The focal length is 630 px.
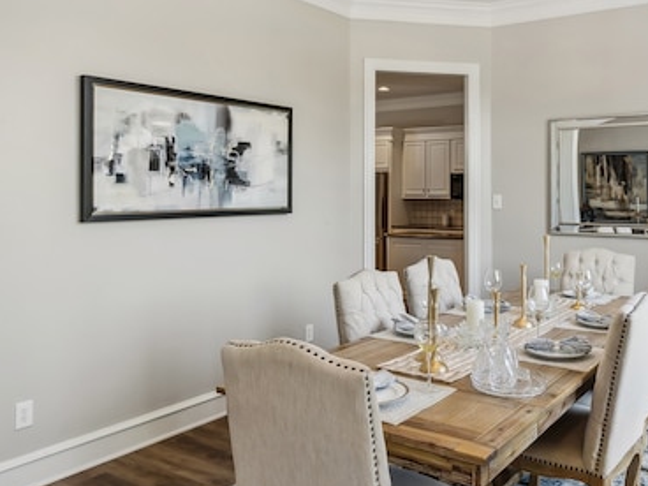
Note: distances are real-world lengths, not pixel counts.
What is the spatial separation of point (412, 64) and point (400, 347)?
110 inches

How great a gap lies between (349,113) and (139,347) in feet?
7.51

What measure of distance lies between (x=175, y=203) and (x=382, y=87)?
4.00 m

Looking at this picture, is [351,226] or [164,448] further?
[351,226]

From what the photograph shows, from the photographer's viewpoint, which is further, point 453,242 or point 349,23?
point 453,242

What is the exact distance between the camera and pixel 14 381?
301cm

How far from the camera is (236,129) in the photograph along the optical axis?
386cm

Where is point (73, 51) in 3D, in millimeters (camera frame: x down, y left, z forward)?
(-906, 1169, 3140)

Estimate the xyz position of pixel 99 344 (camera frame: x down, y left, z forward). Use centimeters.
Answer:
(50, 110, 330)

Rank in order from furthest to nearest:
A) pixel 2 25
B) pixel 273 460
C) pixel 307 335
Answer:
pixel 307 335 → pixel 2 25 → pixel 273 460

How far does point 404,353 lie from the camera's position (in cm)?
247

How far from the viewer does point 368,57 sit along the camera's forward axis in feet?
15.5

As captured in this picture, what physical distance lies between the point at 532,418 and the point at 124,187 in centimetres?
238

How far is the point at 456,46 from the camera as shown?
475 cm

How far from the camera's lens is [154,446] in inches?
138

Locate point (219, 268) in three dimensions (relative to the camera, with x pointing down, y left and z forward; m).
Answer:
(0.15, 0.61, 3.86)

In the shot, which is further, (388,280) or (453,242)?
(453,242)

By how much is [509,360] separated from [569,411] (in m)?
0.64

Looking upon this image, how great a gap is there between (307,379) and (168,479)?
1929mm

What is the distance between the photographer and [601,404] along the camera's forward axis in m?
1.93

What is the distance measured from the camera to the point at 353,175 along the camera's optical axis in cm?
477

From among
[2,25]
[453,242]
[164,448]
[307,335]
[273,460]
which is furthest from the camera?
[453,242]

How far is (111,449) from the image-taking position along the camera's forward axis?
3360 millimetres
